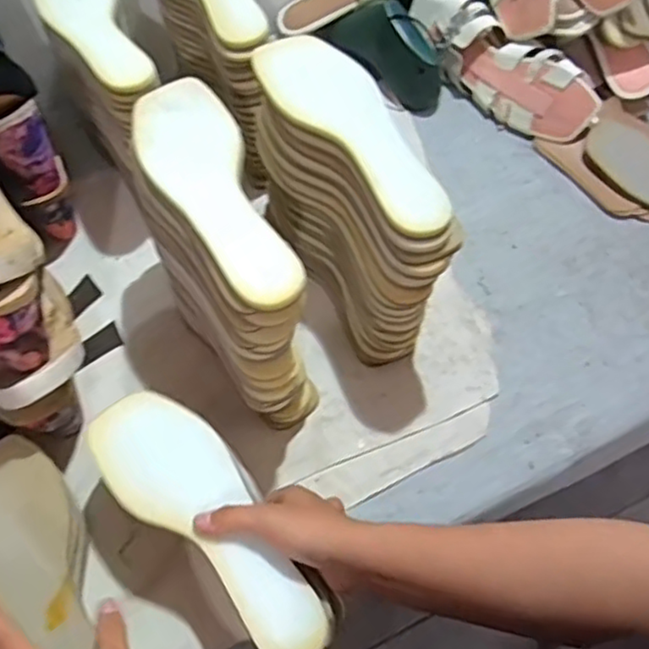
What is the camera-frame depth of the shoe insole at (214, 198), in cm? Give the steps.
Opposite edges: (148, 94), (297, 299)
Physical span across the line of sight ≈ 19.8 cm
Span in the image = √((297 − 148)² + (299 − 94)²) = 253 px
Focal length ≈ 670 px
Depth = focal length × physical span ÷ span in the image = 670 × 19.8 ÷ 253 = 52.4 cm
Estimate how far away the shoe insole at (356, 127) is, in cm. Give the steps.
Opposite edges: (266, 45), (449, 224)
Physical span across the line of sight ≈ 21.3 cm
Span in the image = √((449 − 266)² + (224 − 45)²) = 256 px
Depth = focal length × physical span ÷ span in the image = 670 × 21.3 ÷ 256 = 55.7 cm
